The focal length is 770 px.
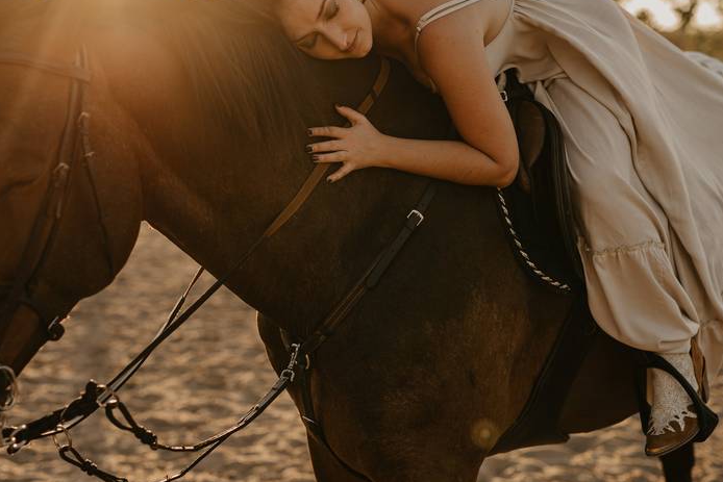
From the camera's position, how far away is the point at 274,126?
6.48 ft

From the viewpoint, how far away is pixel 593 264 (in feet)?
7.32

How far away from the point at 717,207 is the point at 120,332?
6.38 m

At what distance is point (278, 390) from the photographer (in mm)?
2176

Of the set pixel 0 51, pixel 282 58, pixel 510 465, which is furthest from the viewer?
pixel 510 465

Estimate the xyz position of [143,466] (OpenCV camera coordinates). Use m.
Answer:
(-1.41, 1.46, 4.95)

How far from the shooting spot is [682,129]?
112 inches

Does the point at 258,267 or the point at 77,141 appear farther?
the point at 258,267

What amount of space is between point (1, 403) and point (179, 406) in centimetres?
435

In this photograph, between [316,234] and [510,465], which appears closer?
[316,234]

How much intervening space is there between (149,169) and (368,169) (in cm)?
58

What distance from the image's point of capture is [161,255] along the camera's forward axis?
12.2 m

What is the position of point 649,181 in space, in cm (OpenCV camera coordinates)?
(87, -18, 235)

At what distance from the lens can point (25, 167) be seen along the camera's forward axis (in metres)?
1.65

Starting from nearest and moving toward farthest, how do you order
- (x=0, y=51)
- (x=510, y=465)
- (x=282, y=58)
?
(x=0, y=51)
(x=282, y=58)
(x=510, y=465)

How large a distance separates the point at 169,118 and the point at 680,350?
163 centimetres

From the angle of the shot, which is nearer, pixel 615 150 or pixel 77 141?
pixel 77 141

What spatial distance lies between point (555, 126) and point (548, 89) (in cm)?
20

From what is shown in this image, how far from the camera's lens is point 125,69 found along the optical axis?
178 centimetres

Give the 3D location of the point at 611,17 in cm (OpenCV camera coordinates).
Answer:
(82, -74, 253)

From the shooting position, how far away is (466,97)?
6.54 feet

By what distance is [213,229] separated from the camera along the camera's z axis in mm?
2009

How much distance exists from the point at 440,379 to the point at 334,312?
32 centimetres
